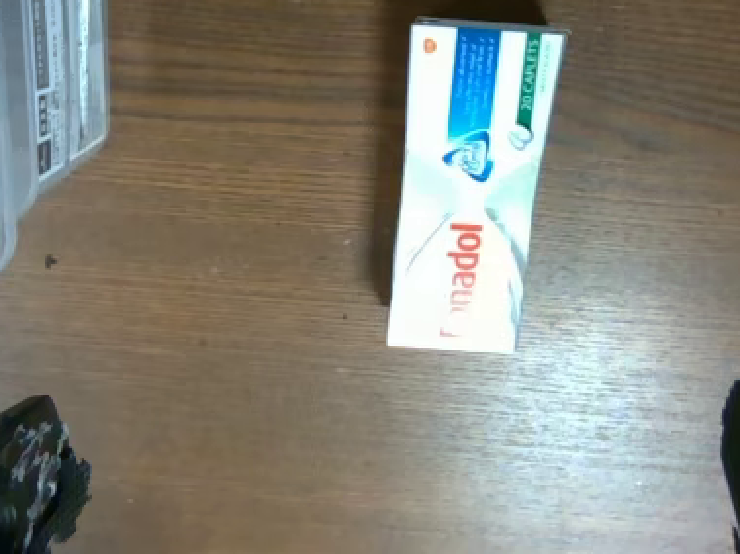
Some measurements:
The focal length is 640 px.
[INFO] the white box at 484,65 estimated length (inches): 5
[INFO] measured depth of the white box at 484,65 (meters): 0.21
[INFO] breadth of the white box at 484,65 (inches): 2
